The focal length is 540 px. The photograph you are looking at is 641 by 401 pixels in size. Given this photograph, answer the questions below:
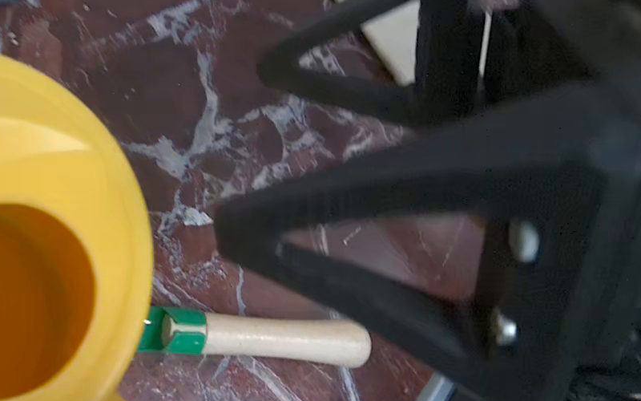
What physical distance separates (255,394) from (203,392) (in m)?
0.028

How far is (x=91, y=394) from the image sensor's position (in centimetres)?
11.5

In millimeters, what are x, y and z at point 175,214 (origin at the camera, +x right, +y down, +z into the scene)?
(-75, 7, 267)

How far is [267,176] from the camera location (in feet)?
1.014

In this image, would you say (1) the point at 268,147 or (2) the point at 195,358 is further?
(1) the point at 268,147

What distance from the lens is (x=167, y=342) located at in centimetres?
23.1

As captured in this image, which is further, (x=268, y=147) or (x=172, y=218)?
(x=268, y=147)

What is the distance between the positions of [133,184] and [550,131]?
0.090 m

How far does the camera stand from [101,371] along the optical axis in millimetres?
117

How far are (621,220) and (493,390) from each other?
45 millimetres

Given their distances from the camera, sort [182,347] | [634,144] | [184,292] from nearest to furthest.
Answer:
[634,144] < [182,347] < [184,292]

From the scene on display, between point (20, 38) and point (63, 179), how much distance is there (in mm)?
173

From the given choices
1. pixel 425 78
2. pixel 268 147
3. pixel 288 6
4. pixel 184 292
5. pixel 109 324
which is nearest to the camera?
pixel 109 324

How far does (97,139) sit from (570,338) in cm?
10.8

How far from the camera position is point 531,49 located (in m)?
0.147

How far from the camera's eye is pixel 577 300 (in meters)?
0.112

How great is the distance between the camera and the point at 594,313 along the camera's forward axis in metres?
0.115

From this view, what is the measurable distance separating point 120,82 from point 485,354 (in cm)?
22.1

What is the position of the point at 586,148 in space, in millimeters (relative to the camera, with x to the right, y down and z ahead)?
(41, -8, 99)

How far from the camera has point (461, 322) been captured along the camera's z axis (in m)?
0.133

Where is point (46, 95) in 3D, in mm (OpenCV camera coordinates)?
(-66, -24, 118)

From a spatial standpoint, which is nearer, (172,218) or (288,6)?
(172,218)

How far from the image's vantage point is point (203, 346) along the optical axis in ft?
0.791
